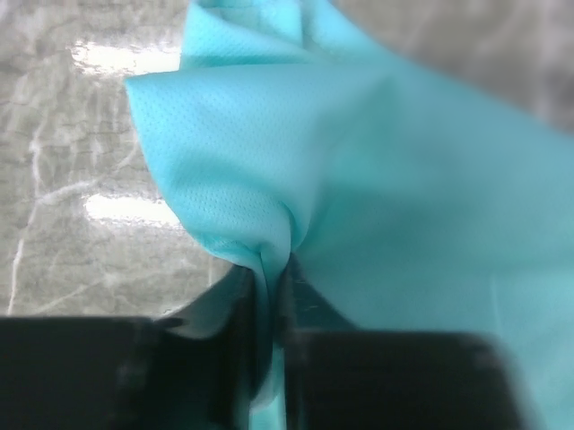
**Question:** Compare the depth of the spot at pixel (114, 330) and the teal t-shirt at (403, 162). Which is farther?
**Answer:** teal t-shirt at (403, 162)

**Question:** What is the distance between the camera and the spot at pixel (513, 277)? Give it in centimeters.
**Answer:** 14.3

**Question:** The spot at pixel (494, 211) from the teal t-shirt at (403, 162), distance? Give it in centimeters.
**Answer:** 4.0

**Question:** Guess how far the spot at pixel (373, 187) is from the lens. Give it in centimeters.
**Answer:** 13.4

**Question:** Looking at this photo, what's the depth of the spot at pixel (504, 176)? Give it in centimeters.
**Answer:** 12.8

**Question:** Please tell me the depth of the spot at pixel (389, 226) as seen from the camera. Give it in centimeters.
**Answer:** 13.9

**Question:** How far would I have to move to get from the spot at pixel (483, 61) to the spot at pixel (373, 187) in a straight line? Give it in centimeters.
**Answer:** 6.2

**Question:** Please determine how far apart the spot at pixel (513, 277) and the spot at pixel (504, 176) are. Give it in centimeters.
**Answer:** 4.4

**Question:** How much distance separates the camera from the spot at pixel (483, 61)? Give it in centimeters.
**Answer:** 12.9

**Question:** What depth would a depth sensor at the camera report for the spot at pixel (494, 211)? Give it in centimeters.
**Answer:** 13.3

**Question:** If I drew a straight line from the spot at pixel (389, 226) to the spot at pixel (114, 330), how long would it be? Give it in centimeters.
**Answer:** 12.1

